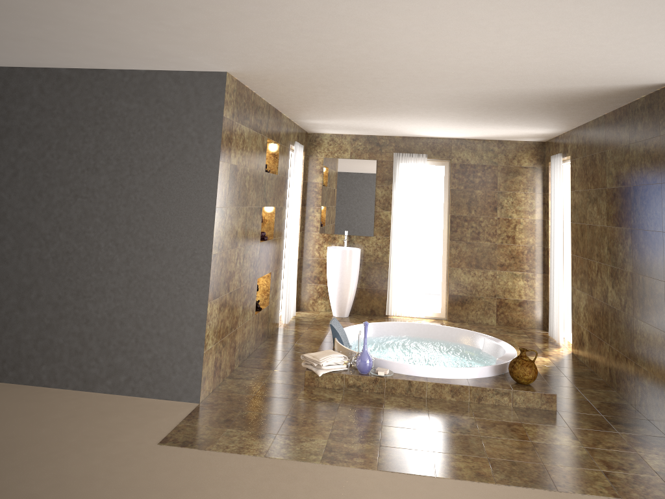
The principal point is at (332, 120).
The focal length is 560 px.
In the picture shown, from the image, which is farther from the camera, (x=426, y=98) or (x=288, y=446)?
(x=426, y=98)

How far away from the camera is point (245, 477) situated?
307 cm

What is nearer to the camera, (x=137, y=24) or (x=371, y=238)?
(x=137, y=24)

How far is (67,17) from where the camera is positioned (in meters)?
3.28

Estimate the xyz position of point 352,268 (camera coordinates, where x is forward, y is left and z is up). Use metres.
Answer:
(7.49, -0.27, -1.98)

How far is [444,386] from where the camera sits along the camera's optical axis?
14.8 ft

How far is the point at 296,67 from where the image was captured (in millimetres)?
4227

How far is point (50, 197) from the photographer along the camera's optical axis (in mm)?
4516

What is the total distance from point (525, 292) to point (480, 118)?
2.89 metres

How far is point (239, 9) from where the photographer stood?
117 inches

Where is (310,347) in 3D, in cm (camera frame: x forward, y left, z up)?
(585, 23, -237)

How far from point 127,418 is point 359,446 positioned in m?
1.57

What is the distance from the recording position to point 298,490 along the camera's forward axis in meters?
2.97

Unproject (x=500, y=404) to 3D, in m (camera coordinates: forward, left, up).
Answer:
(4.43, -1.33, -2.24)

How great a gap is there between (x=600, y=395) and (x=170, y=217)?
3924 millimetres

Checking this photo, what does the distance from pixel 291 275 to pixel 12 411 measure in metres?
3.70

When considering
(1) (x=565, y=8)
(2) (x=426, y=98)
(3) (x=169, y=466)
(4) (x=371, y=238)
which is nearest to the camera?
(1) (x=565, y=8)

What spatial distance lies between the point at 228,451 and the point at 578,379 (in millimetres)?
3514

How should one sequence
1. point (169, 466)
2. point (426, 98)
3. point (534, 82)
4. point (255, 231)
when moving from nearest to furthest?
point (169, 466) < point (534, 82) < point (426, 98) < point (255, 231)

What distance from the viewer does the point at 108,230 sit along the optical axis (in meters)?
4.41

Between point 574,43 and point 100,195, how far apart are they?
11.9 ft

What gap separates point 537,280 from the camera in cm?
753

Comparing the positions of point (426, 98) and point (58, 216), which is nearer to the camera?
point (58, 216)
